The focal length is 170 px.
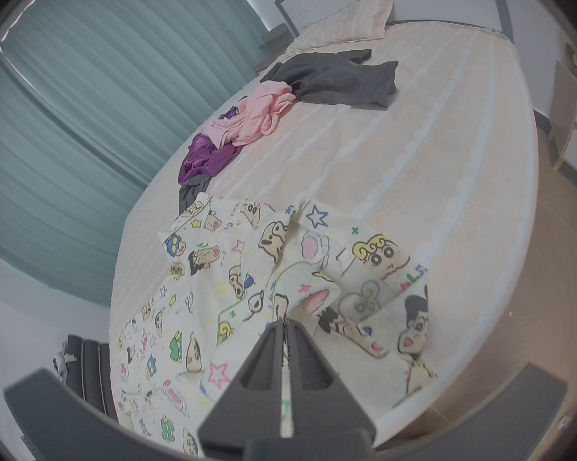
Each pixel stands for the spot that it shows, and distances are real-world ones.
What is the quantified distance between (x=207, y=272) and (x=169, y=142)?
4.790ft

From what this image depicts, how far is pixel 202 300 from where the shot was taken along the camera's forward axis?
208 millimetres

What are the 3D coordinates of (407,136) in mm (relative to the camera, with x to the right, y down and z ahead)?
(158, -123, 190)

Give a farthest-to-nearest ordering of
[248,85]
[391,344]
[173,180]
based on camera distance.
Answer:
1. [248,85]
2. [173,180]
3. [391,344]

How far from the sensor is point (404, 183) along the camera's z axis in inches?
6.55

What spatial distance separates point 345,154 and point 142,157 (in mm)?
1558

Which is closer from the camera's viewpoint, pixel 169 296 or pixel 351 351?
pixel 351 351

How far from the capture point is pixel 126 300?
1.280ft

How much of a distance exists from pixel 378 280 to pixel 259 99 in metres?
0.418

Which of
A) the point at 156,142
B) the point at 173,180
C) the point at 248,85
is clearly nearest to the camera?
the point at 173,180

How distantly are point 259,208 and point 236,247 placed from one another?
6.3cm

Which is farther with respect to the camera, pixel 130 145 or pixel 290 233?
pixel 130 145

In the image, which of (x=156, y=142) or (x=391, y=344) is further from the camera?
(x=156, y=142)

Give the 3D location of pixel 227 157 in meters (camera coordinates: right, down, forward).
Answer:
(-0.143, -0.173, 0.381)

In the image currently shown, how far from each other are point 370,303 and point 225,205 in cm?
25.7

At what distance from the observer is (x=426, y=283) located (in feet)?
0.365

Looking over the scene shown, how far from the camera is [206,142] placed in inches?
16.84

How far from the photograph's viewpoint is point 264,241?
19.0cm

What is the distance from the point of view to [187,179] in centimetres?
40.4

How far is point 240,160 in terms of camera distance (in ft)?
1.224

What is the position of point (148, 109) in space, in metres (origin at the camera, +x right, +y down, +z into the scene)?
(-1.042, -0.921, 0.915)

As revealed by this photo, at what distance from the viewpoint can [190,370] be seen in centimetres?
16.9

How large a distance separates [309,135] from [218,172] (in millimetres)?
239
